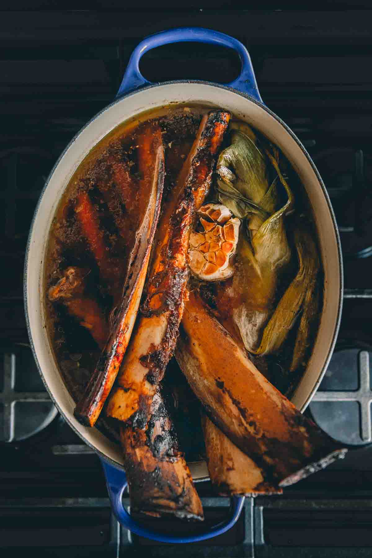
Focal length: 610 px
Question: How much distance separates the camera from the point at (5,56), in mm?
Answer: Its depth is about 566 mm.

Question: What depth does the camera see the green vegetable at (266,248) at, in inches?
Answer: 19.6 in from the camera.

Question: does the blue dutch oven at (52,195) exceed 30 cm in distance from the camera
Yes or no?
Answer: Yes.

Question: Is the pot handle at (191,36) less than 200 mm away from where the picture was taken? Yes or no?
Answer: No.

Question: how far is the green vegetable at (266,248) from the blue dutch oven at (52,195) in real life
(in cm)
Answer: 18.0 cm

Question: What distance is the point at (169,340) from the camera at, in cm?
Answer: It's roughly 45.5 cm from the lens.

